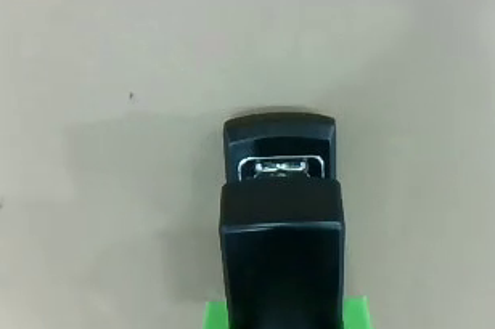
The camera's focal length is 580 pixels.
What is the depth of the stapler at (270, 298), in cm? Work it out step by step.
Real size ≈ 2.5 cm
Opposite edges: (226, 300), (343, 296)
Size in the image = √((343 − 226)² + (300 − 296)²) = 117 px
Depth = focal length × real size ÷ size in the image = 580 × 2.5 ÷ 117 = 12.4 cm
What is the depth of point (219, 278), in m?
0.19
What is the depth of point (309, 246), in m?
0.12
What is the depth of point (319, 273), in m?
0.12
